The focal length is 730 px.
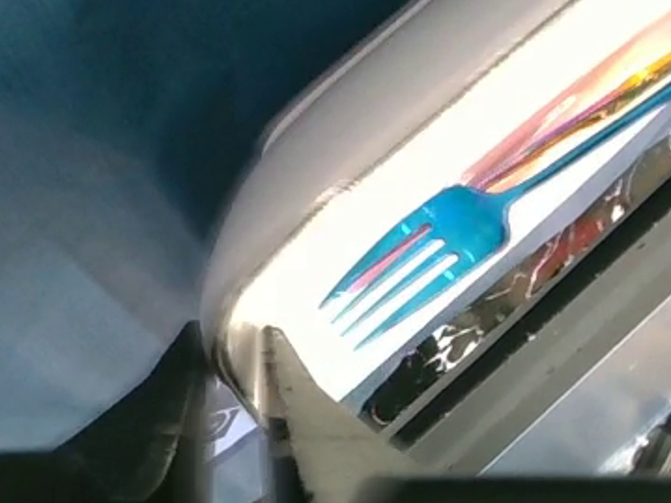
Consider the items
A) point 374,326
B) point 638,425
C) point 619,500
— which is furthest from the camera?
point 638,425

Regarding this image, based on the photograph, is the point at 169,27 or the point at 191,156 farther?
the point at 191,156

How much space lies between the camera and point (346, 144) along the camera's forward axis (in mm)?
137

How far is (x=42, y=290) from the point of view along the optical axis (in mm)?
159

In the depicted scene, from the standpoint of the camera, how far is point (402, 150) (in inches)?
5.76

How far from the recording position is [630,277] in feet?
1.47

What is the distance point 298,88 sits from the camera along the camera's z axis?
0.17m

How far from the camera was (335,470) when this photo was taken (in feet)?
0.25

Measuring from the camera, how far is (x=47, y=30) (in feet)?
0.41

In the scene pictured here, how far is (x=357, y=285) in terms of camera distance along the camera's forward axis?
6.68 inches

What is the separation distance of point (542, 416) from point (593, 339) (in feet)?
0.22

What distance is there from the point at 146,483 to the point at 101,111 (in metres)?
0.09

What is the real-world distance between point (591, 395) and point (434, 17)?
1.558ft

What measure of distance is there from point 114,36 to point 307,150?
4.3cm

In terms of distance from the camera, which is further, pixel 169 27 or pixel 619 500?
pixel 169 27

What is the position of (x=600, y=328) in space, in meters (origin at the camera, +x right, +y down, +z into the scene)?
(0.161, 0.047, 0.469)

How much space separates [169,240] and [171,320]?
0.03 meters

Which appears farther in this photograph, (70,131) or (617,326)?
(617,326)

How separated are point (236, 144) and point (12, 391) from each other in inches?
3.23

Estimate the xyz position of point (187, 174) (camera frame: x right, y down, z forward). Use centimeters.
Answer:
(-3.5, -1.8, 16.8)

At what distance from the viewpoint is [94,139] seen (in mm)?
145

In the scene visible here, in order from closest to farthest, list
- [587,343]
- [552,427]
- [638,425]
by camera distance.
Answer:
[587,343]
[552,427]
[638,425]

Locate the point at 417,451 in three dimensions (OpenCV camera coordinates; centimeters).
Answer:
(4.2, 10.5, 39.1)
